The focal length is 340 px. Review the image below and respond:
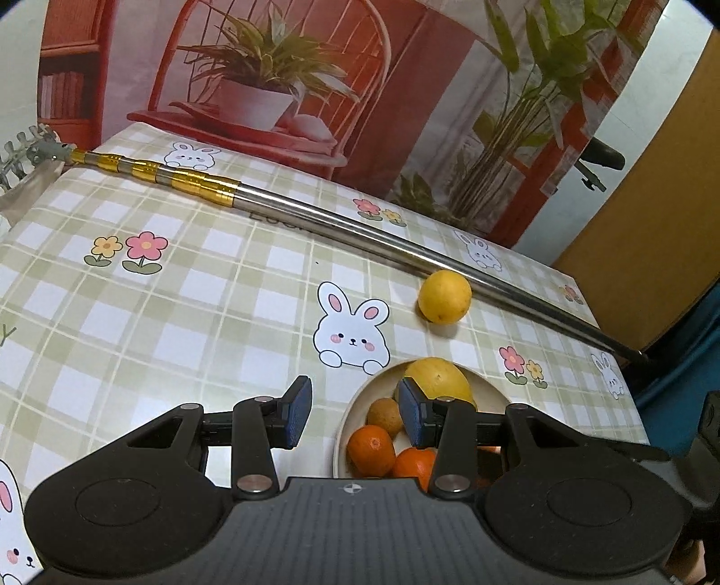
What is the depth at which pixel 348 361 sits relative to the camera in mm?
276

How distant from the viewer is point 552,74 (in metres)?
0.479

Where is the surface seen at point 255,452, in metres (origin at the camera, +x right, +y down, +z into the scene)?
(-0.023, 0.035, 0.072)

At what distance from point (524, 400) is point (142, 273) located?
400 mm

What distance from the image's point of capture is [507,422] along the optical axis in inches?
3.40

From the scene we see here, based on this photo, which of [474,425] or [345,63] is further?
[345,63]

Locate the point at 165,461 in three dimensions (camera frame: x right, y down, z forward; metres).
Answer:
(-0.042, 0.035, 0.062)

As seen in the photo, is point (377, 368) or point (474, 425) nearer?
point (474, 425)

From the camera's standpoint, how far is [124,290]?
0.745ft

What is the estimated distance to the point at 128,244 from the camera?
25.5 centimetres

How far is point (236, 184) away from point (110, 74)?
0.456m

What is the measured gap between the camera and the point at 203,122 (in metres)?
0.530

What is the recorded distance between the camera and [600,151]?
70.8 cm

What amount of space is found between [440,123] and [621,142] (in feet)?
2.683

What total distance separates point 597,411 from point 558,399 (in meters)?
0.098

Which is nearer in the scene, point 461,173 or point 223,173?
point 223,173

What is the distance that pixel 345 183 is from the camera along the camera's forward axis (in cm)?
68.2

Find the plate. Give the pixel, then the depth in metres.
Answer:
(346, 421), 0.211 metres
